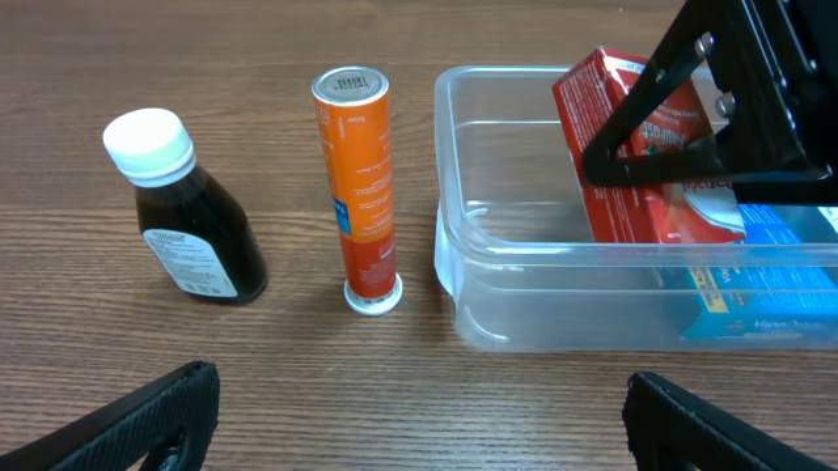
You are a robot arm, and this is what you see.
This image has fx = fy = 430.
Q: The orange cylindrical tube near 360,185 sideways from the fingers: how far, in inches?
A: 0.9 inches to the left
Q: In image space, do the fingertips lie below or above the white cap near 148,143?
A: Below
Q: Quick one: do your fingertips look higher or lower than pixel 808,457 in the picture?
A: Higher
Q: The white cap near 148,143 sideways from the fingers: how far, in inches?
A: 4.2 inches to the left
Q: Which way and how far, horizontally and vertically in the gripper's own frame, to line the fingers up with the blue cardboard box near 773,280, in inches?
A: 5.7 inches to the right and 0.8 inches down
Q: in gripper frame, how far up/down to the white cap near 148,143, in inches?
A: 1.3 inches up
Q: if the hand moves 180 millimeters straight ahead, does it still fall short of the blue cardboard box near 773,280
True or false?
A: False
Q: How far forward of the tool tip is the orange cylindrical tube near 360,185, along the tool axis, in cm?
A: Approximately 9.2 centimeters
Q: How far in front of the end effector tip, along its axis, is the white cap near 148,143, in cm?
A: Approximately 9.6 centimeters
